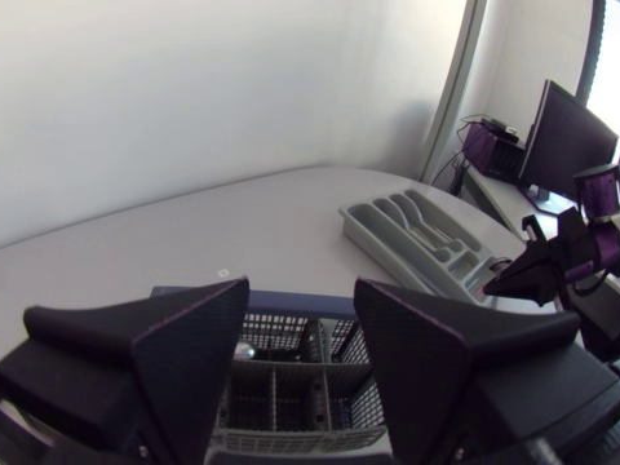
Input: depth of the spot at pixel 415,119
Round it. Answer in a sentence.
Output: The distance between the lens and the spot at pixel 415,119 is 46in.
Input: From the viewpoint of this shot, is the spot at pixel 373,412 under 21in away?
Output: Yes.
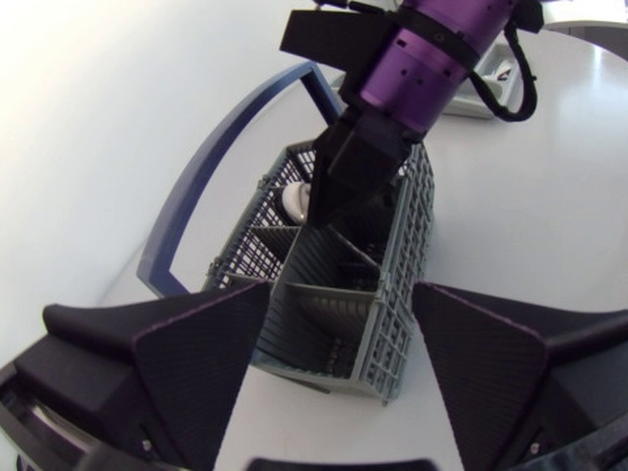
Input: depth of the spot at pixel 508,356
Round it. Answer in a sentence.
Output: The distance between the lens and the spot at pixel 508,356 is 2in.
Input: From the viewpoint of this shot, is the spot at pixel 223,399 under 1.8in away?
Output: No.
